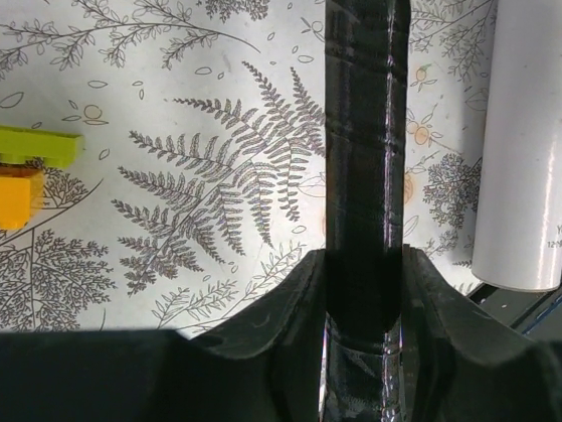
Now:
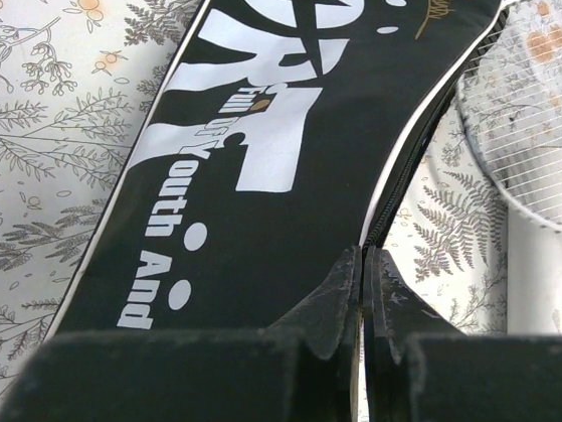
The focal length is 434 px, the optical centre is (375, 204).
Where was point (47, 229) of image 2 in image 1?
out of view
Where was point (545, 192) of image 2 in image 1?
out of view
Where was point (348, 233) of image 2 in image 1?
moved
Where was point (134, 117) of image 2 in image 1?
out of view
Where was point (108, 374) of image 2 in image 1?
on the gripper
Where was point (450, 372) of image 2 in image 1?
on the gripper
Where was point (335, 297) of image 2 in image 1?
on the gripper
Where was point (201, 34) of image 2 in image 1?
out of view
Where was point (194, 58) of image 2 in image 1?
out of view
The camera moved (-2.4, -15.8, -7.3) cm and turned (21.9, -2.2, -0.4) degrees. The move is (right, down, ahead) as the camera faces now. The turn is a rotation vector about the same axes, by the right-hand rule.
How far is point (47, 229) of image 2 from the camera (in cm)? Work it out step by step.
In image 1: out of view, so can't triangulate
Depth ≈ 27.8 cm
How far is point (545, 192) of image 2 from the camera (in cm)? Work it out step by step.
In image 1: out of view, so can't triangulate
Depth ≈ 39.9 cm
